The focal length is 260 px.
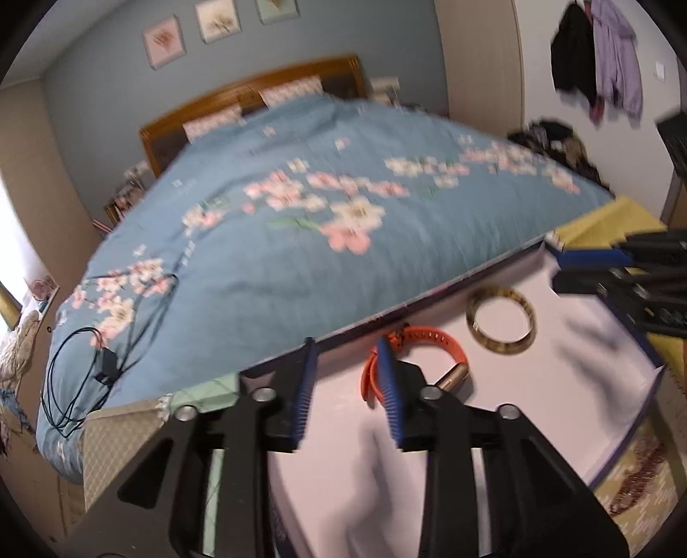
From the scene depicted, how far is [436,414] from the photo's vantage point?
2.64 inches

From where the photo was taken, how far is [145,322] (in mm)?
418

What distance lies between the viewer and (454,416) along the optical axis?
6.5cm

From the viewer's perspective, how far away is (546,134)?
1.055m

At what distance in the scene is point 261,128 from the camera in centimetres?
137.8

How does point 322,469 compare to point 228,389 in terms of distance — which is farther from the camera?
point 228,389

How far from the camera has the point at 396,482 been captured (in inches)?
4.77

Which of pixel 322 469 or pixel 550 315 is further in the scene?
pixel 550 315

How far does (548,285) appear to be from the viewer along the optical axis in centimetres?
20.0

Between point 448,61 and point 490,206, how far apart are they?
233.0cm

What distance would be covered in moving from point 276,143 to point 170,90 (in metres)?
1.385

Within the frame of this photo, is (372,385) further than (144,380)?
No

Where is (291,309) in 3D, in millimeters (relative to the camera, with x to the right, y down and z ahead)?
(-72, 42, 339)

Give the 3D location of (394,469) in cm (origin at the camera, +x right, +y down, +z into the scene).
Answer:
(2.9, 11.8, 12.8)

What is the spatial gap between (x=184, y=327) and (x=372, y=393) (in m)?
0.295

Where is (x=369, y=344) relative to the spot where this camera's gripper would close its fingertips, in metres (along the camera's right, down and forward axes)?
(0.018, 0.017, 0.064)

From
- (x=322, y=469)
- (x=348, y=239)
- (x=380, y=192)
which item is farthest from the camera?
(x=380, y=192)

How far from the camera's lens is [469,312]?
0.647 feet

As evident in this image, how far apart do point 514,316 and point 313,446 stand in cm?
18.5

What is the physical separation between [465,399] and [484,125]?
2385 millimetres

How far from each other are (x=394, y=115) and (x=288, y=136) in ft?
1.802

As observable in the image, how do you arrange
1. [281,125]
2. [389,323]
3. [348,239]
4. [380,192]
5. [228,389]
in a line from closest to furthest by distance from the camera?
1. [228,389]
2. [389,323]
3. [348,239]
4. [380,192]
5. [281,125]

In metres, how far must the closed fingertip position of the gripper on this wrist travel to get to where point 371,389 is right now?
0.059

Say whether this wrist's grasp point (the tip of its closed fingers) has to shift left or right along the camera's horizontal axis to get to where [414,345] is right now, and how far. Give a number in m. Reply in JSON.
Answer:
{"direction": "right", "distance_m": 0.051}

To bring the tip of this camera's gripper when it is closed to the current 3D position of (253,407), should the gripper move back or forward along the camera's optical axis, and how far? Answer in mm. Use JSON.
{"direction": "back", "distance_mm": 61}

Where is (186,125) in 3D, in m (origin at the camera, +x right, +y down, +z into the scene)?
(-1.189, -1.124, 1.453)

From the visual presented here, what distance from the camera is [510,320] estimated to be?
186 mm
